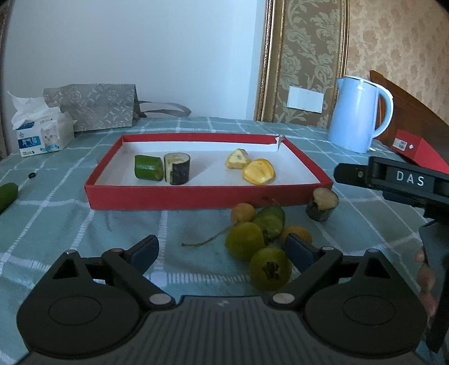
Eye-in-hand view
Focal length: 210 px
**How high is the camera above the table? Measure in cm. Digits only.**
14.9

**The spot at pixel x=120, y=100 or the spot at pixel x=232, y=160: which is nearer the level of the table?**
spot at pixel x=232, y=160

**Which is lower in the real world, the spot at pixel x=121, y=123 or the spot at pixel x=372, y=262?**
spot at pixel x=121, y=123

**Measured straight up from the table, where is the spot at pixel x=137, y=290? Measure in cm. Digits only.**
8.4

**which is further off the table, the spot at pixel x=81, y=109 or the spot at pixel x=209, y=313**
spot at pixel x=209, y=313

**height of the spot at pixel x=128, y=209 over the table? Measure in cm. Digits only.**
0.0

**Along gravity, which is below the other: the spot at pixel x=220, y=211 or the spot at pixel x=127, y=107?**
spot at pixel x=220, y=211

